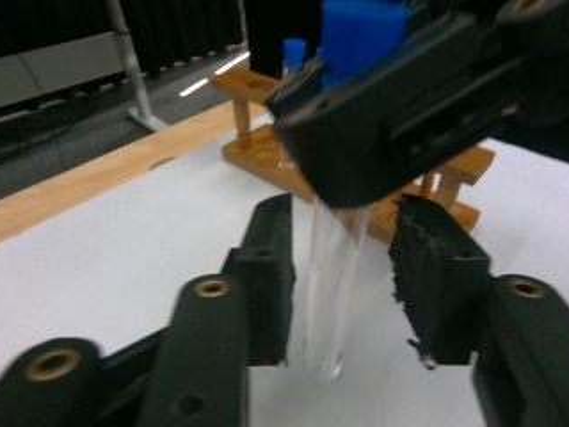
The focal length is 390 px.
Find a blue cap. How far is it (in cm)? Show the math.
Location: (363, 24)
Edges: (322, 43), (399, 43)
Size in the image = 399 - 322 = 77 px
Actual size ≈ 1.6 cm
Distance = focal length × actual size / size in the image = 390 × 1.6 / 77 = 8.1 cm
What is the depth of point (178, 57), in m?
2.250
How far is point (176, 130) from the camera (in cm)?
48.3
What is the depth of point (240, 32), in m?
2.496
